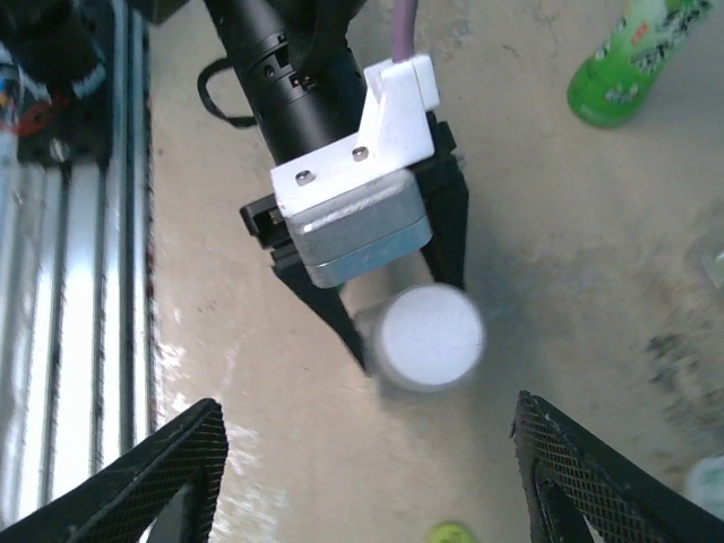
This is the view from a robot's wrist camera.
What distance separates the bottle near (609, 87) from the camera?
About 39.9 centimeters.
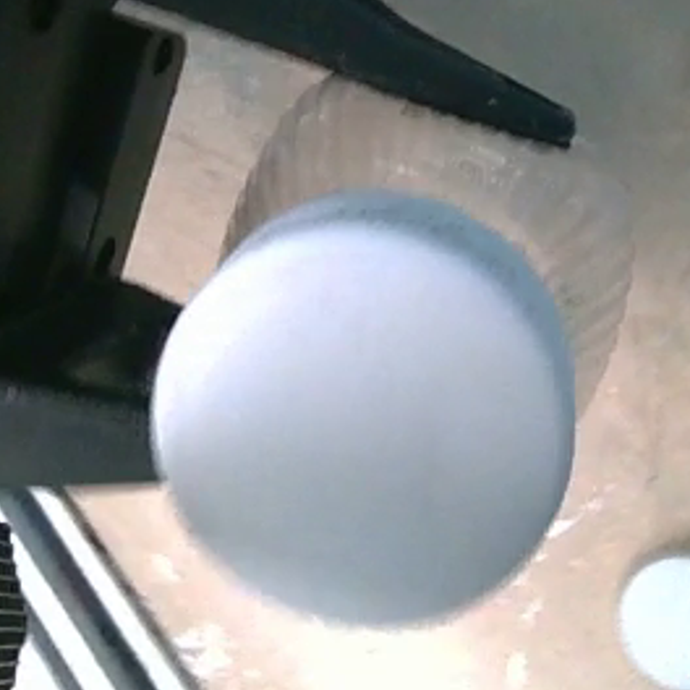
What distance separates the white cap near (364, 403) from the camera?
About 9.3 centimeters.
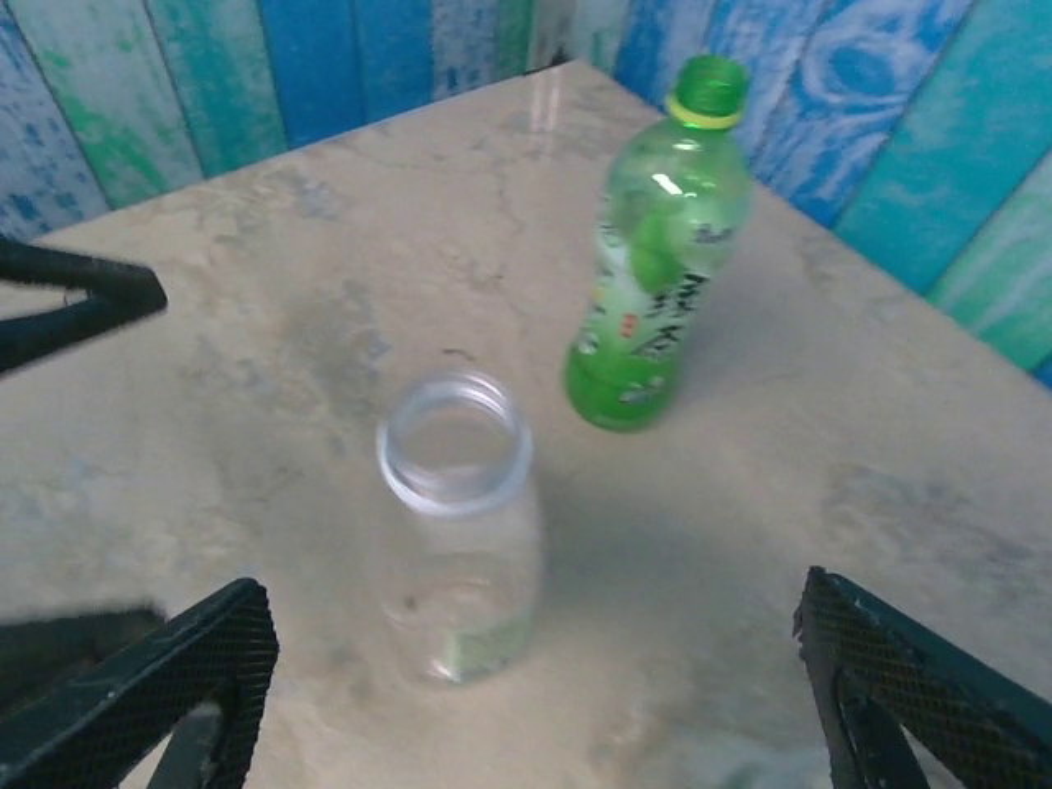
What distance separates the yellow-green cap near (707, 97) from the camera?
About 24.8 centimeters.
